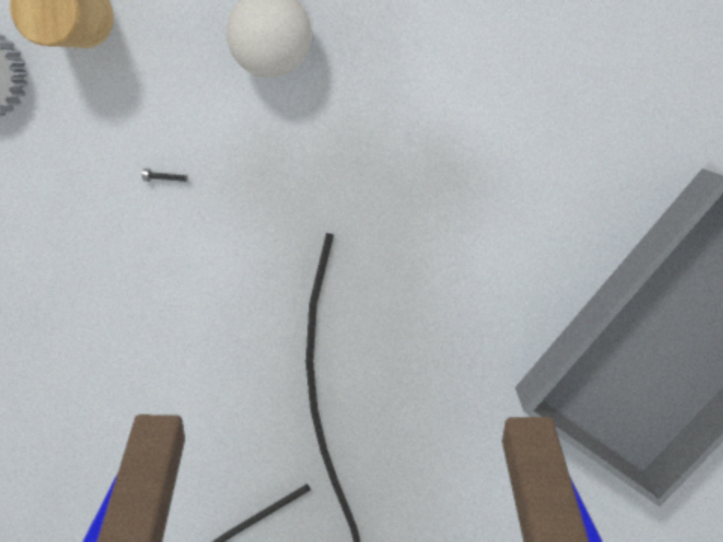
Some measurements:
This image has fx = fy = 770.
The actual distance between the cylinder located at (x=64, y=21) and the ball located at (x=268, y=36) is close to 0.098 meters.
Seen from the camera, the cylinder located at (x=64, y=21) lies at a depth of 0.364 meters.
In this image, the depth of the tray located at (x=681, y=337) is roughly 0.438 meters.
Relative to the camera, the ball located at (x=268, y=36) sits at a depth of 0.368 meters.
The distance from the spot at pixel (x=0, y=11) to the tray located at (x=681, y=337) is 0.414 meters.
